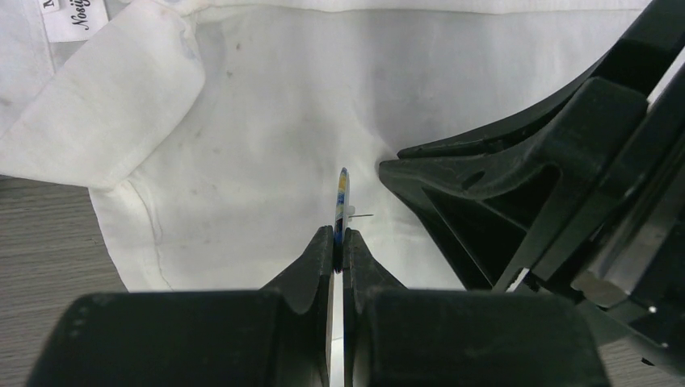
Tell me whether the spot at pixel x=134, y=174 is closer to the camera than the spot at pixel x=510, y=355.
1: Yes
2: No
2
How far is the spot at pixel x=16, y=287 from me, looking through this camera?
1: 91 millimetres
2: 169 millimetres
2
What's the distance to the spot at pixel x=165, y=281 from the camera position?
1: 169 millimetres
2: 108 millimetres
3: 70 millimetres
1
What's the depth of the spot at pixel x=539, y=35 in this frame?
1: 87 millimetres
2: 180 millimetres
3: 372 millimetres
2
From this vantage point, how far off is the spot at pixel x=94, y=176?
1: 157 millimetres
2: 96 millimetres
1
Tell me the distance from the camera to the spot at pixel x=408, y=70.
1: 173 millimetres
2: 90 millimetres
1
